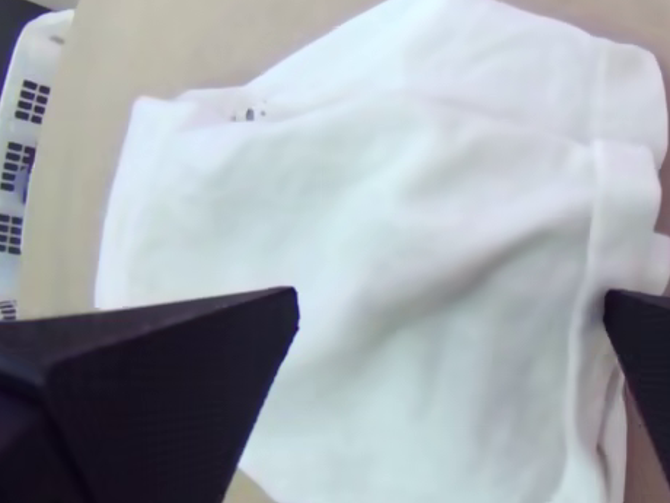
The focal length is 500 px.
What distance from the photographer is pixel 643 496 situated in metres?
0.15

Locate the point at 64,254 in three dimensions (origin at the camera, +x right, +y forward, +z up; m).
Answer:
(-0.285, 0.470, -0.014)

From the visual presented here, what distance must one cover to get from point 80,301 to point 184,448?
425 mm

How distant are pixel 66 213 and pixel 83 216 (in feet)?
0.18

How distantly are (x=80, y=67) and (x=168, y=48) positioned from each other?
8.30 inches

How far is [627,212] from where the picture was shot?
0.353 ft

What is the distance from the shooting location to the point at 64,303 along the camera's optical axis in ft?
1.53

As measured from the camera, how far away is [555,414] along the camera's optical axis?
0.12m

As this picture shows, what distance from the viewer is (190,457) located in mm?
77

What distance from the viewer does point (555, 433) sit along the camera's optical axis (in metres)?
0.12

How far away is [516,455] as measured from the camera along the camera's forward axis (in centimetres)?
12.6

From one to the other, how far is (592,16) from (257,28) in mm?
202

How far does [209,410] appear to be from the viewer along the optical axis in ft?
0.27

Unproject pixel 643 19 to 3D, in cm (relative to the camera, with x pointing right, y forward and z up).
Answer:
(11.6, 15.1, 8.8)

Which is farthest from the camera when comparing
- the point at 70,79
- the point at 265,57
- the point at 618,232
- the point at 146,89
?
the point at 70,79

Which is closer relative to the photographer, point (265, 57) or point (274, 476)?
point (274, 476)

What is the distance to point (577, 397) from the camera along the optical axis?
0.385 feet

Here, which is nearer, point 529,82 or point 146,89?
point 529,82

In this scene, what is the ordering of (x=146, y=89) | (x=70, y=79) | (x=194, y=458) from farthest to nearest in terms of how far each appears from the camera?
(x=70, y=79) → (x=146, y=89) → (x=194, y=458)

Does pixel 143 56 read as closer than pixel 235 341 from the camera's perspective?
No

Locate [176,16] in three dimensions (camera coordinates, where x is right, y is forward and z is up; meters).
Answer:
(-0.135, 0.356, 0.178)

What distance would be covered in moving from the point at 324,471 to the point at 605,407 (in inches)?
3.78
